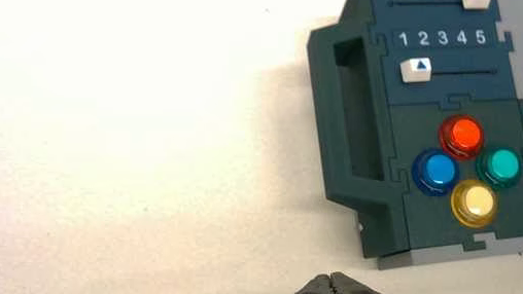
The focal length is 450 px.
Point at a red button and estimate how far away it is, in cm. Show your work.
Pixel: (461, 136)
Edge pixels: (457, 115), (465, 159)
Apparent size = sqrt((465 - 457)**2 + (159 - 115)**2) = 45 px
True size ~ 3.0 cm
Distance from the camera = focal length * true size / apparent size = 450 * 3.0 / 45 = 30.0 cm
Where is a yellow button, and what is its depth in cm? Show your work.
Pixel: (474, 197)
Edge pixels: (474, 180), (474, 227)
Apparent size = 227 - 180 = 47 px
True size ~ 3.2 cm
Distance from the camera = focal length * true size / apparent size = 450 * 3.2 / 47 = 30.6 cm
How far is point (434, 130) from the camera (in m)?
0.311
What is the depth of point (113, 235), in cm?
34.9
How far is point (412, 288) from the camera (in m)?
0.377
